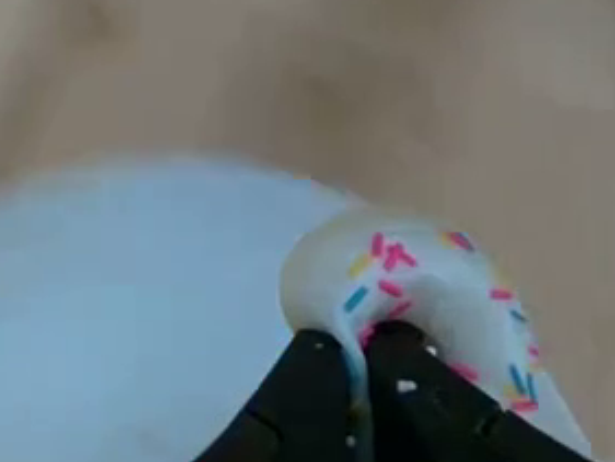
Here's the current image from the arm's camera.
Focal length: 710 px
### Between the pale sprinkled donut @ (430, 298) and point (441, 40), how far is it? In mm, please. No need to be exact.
153mm

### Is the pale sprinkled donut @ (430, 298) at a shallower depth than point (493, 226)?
Yes

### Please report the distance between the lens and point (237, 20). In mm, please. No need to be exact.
216mm

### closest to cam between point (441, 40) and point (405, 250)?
Point (405, 250)

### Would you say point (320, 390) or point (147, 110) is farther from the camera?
Point (147, 110)

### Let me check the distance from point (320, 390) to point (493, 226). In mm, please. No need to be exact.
148mm

